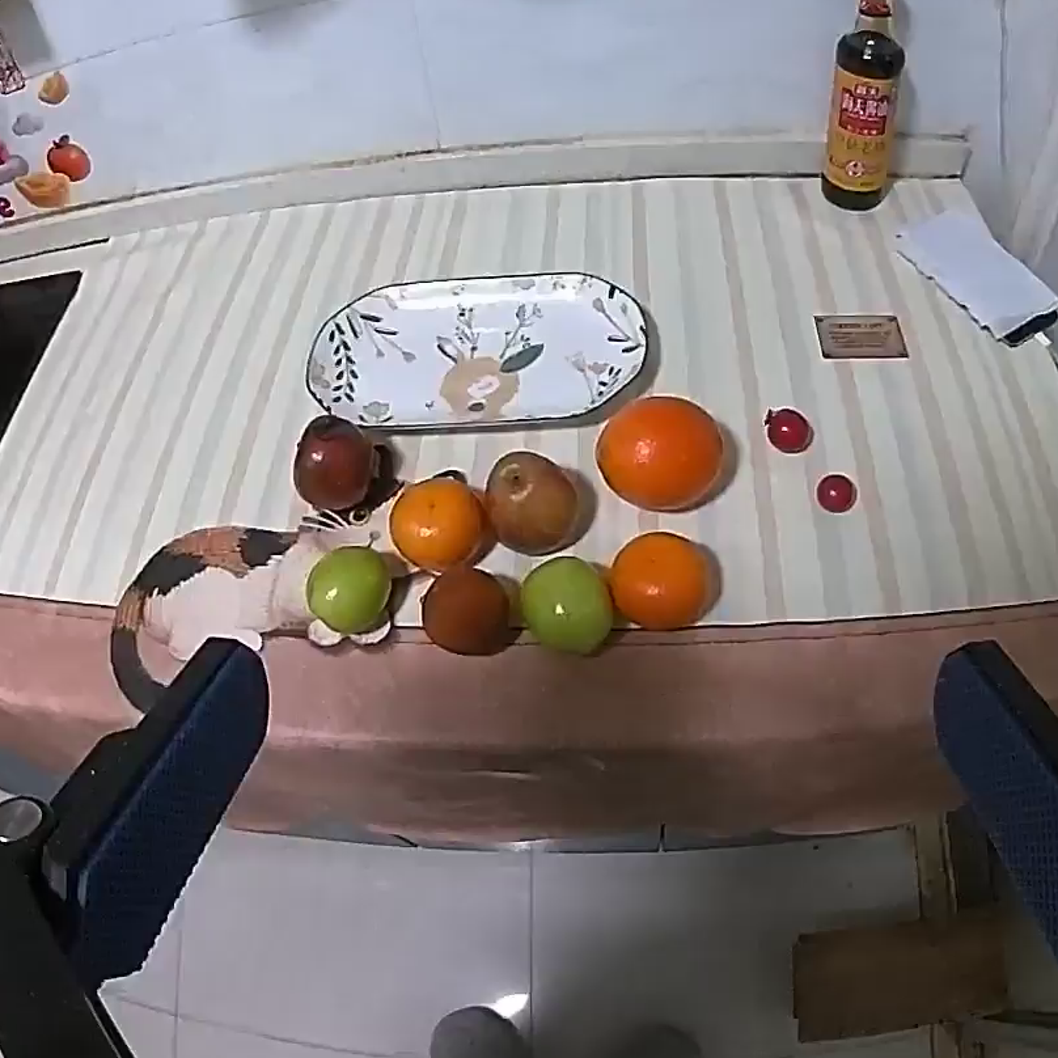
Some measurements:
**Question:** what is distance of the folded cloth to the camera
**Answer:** The folded cloth is at a depth of 0.678 m.

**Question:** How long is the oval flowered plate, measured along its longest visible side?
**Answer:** Measured end to end, the oval flowered plate is approximately 0.286 m.

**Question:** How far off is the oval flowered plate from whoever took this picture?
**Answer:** In this image, the depth of the oval flowered plate is roughly 0.674 m.

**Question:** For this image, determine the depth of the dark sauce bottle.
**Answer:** The dark sauce bottle appears at a camera distance of 0.655 m.

